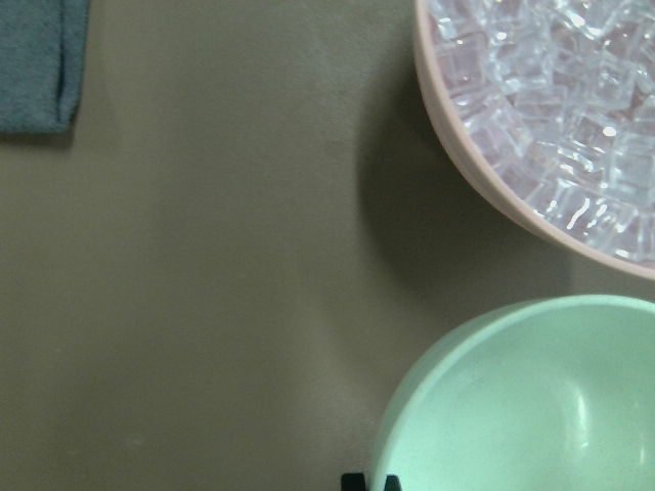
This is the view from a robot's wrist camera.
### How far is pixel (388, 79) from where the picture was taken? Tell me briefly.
From where the picture was taken, pixel (388, 79) is about 9.9 inches away.

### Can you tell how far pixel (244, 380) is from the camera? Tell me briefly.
From where the picture was taken, pixel (244, 380) is about 9.9 inches away.

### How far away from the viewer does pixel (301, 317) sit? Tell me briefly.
The z-distance from the camera to pixel (301, 317) is 9.9 inches.

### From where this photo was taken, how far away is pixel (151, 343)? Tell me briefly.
Relative to the camera, pixel (151, 343) sits at a depth of 9.8 inches.

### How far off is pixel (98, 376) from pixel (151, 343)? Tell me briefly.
Measured in 3D, the distance from pixel (151, 343) to pixel (98, 376) is 1.3 inches.

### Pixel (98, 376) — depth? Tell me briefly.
Along the camera's viewing axis, pixel (98, 376) is 9.7 inches out.

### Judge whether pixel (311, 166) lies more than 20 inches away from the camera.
no

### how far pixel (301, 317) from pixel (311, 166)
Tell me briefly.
Straight-line distance, pixel (301, 317) to pixel (311, 166): 3.2 inches.

